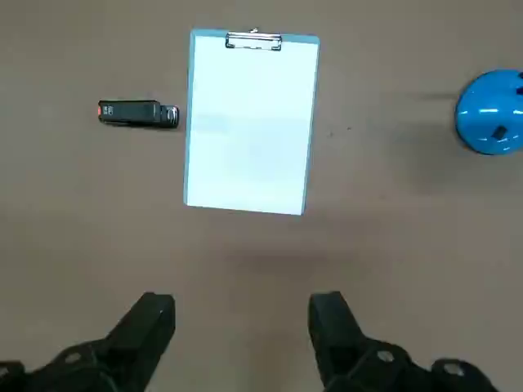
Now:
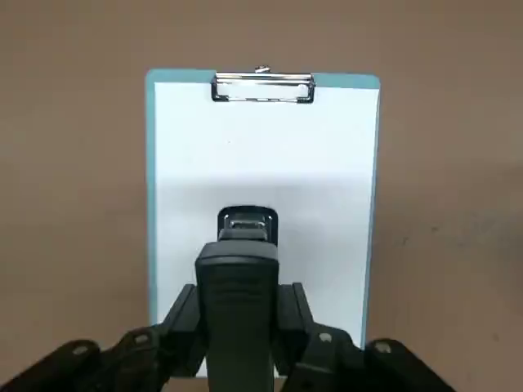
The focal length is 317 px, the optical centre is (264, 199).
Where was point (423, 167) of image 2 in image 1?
[343, 91]
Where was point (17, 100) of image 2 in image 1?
[121, 43]
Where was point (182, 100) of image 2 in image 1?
[209, 46]
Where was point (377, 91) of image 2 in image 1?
[317, 45]
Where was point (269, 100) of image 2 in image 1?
[256, 48]
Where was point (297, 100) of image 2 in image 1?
[272, 49]
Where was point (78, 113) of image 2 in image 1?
[153, 51]
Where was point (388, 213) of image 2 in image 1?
[321, 117]
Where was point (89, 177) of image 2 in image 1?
[156, 88]
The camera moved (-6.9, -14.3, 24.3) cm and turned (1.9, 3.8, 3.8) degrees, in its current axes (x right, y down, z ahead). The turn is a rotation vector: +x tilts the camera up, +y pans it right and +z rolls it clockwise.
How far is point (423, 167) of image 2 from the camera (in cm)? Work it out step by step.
In image 1: (343, 91)
Lens distortion: small
Corrected for the turn = (343, 91) rotated by (-1.9, -3.8, -3.8) degrees = (314, 100)
Parallax in x = 314 − 423 = -109 px
Pixels from centre = 314 − 264 = 50 px
Depth = (focal length × move right − pixels from centre × move ahead) ÷ parallax = (317 × (-6.9) − 50 × 24.3) ÷ (-109) = (-2187.3 − 1215) ÷ (-109) = -3402.3 ÷ (-109) = 31.2 cm
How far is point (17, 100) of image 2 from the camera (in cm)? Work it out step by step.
In image 1: (121, 43)
Lens distortion: small
Corrected for the turn = (121, 43) rotated by (-1.9, -3.8, -3.8) degrees = (87, 61)
Parallax in x = 87 − 17 = 70 px
Pixels from centre = 87 − 264 = -177 px
Depth = (focal length × move right − pixels from centre × move ahead) ÷ parallax = (317 × (-6.9) − (-177) × 24.3) ÷ 70 = (-2187.3 − (-4301.1)) ÷ 70 = 2113.8 ÷ 70 = 30.2 cm
